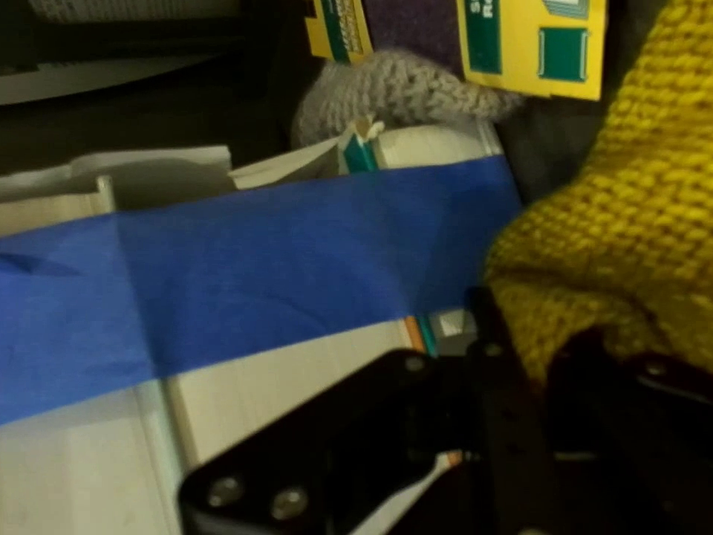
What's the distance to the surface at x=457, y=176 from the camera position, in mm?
approximately 173 millimeters
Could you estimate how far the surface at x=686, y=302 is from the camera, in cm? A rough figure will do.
approximately 12 centimeters
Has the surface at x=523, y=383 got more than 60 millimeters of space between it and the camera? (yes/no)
yes
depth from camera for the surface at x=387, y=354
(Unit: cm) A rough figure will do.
approximately 12 centimeters
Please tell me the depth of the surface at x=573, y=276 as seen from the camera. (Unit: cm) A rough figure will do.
approximately 13 centimeters
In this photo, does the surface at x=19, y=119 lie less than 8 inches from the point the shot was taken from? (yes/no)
no
